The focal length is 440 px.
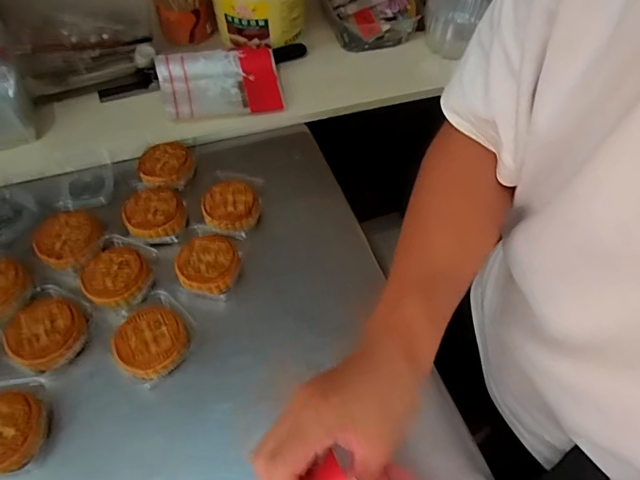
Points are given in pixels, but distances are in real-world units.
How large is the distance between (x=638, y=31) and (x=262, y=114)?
517 millimetres

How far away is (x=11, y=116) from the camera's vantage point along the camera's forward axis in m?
0.59

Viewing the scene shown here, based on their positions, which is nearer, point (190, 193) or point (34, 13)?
point (190, 193)

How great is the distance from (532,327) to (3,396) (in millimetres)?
468

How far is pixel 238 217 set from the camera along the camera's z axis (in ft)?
1.75

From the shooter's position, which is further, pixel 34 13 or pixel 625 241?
pixel 34 13

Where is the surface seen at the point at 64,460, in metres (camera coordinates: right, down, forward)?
(-0.228, 0.197, 0.407)

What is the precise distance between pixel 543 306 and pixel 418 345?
0.358 ft

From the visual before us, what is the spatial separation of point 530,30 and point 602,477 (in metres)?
0.32

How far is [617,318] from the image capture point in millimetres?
239

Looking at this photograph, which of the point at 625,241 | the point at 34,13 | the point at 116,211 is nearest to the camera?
the point at 625,241

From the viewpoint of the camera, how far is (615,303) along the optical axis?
0.24 m

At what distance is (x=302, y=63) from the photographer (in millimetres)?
724

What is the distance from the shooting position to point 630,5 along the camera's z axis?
0.610 ft

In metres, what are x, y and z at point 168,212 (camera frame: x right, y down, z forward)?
(-0.180, -0.033, 0.533)

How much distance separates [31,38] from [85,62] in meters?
0.08

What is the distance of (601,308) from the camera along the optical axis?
0.829 feet

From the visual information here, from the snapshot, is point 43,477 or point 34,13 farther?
point 34,13

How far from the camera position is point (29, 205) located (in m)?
0.57

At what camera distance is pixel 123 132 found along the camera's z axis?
62.5 cm

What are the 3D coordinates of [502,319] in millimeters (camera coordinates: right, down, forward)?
(166, 72, 392)

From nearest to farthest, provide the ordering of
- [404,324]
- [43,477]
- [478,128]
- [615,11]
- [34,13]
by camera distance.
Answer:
[615,11] < [404,324] < [478,128] < [43,477] < [34,13]

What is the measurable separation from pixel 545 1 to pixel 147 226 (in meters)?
0.45
